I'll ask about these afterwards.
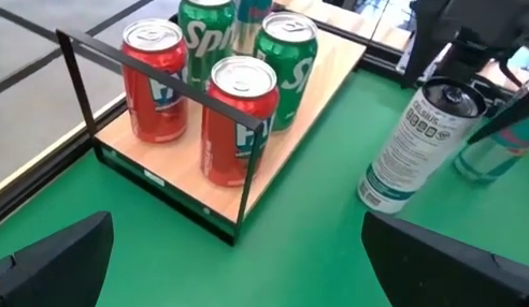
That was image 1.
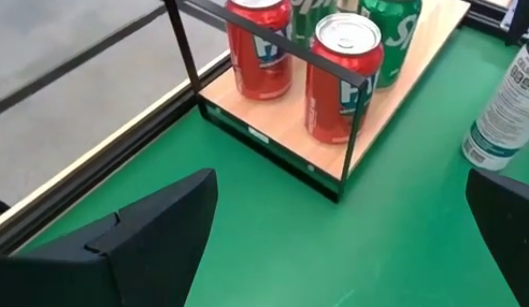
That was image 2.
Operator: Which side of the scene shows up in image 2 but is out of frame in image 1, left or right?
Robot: left
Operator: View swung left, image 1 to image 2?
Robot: yes
